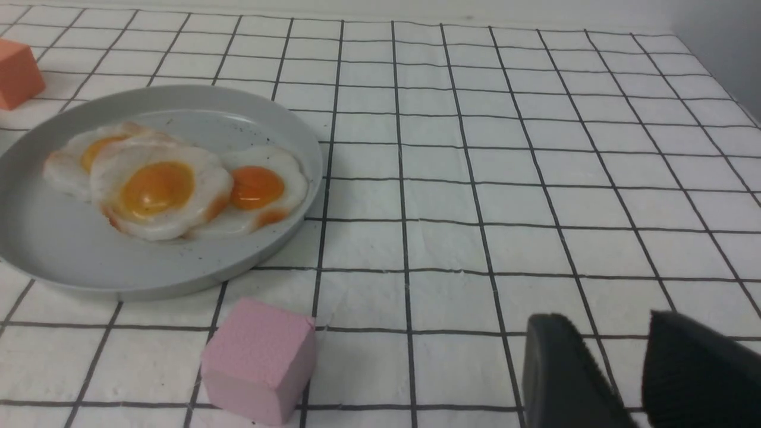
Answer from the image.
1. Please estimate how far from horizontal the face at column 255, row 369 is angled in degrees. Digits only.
5
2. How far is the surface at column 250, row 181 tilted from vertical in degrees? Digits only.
85
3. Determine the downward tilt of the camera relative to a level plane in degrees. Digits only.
43
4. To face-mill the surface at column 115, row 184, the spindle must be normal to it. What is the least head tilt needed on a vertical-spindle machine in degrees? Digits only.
11
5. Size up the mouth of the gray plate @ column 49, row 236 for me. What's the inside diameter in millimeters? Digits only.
180
